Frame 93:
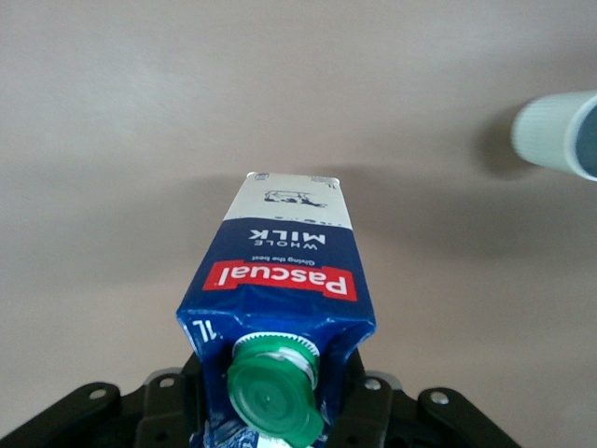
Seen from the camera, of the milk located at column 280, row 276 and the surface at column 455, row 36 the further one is the surface at column 455, row 36.
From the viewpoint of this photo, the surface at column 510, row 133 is 41.0 cm away.
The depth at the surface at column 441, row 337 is 49.5 cm.
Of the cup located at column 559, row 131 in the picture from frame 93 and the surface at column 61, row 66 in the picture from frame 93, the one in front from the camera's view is the cup located at column 559, row 131 in the picture from frame 93.
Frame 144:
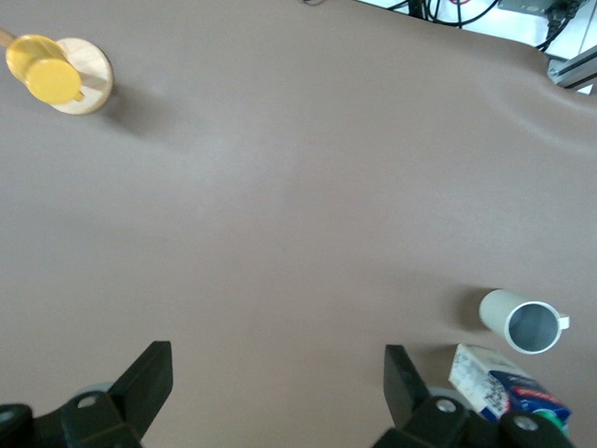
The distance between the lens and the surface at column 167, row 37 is 63.8 cm.
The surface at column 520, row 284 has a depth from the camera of 64.3 cm.
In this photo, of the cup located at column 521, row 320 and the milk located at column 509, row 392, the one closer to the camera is the milk.
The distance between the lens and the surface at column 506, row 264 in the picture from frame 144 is 64.2 cm.
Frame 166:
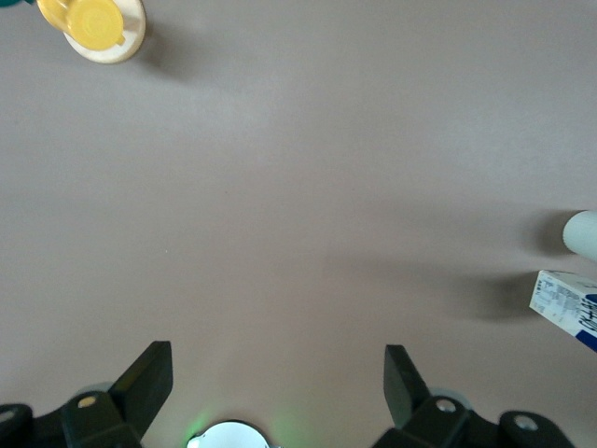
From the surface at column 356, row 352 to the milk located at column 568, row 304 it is 35.7 cm.
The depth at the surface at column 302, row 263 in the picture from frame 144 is 65.3 cm.
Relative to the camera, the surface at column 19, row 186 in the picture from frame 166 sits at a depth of 63.7 cm.
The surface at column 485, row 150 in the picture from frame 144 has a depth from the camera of 63.2 cm.
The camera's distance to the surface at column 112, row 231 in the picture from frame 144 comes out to 66.1 cm.
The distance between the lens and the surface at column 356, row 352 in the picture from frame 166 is 68.1 cm.
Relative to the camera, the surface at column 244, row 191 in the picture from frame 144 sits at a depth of 64.9 cm.
